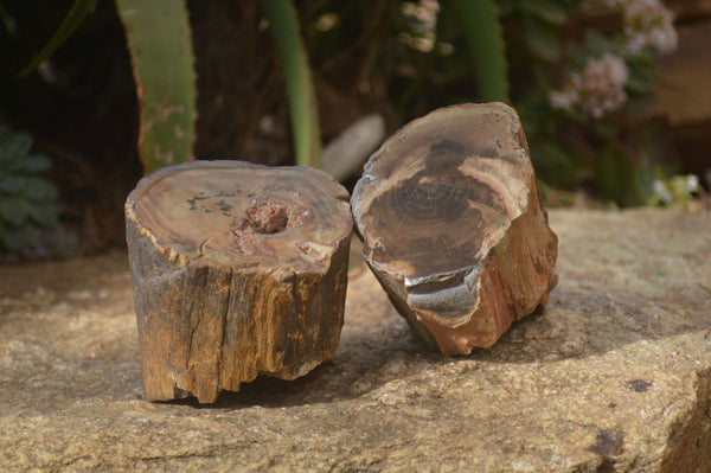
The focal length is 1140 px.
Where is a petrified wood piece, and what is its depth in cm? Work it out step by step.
Location: (456, 227)
Endpoints: (440, 110), (471, 350)
Span in pixels = √((471 − 440)² + (350 − 110)²) = 242 px
Physical span ≈ 7.7 cm
Depth = focal length × physical span ÷ span in pixels = 1140 × 7.7 ÷ 242 = 36.3 cm
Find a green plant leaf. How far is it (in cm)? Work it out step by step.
Location: (615, 174)
Endpoints: (610, 144), (620, 205)
Span in pixels = √((620 − 610)² + (205 − 144)²) = 62 px
Physical span ≈ 3.4 cm
Depth = focal length × physical span ÷ span in pixels = 1140 × 3.4 ÷ 62 = 62.5 cm
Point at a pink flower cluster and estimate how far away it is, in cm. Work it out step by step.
Location: (595, 88)
Endpoints: (555, 107), (628, 71)
Span in pixels = √((628 − 555)² + (107 − 71)²) = 81 px
Physical span ≈ 4.2 cm
Depth = focal length × physical span ÷ span in pixels = 1140 × 4.2 ÷ 81 = 59.1 cm
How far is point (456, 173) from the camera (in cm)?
36.6
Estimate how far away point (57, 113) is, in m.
0.57
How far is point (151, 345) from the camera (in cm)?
36.1
